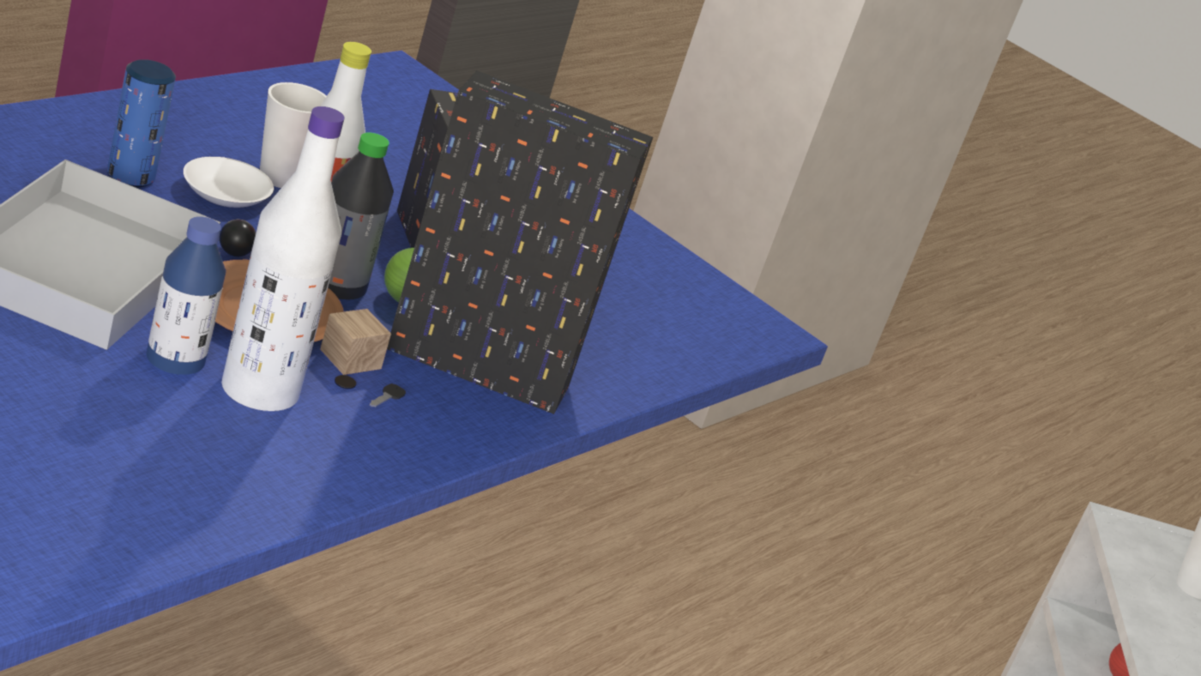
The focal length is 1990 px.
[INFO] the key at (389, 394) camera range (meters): 1.98
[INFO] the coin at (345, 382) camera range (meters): 1.98
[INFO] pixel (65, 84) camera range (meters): 3.63
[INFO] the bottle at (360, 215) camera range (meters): 2.06
